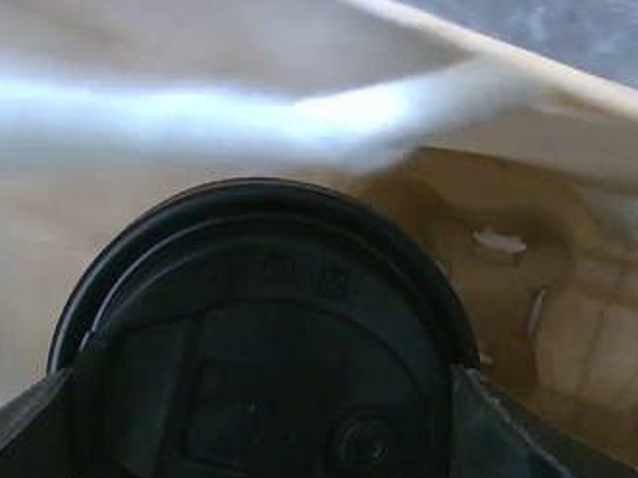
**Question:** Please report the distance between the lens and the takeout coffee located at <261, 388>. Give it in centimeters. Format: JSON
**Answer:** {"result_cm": 13.9}

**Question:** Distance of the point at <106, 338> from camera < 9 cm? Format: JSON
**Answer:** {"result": false}

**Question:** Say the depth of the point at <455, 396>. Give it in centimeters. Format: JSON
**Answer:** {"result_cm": 14.4}

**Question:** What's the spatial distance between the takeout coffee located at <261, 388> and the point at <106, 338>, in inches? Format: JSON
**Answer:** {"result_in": 1.2}

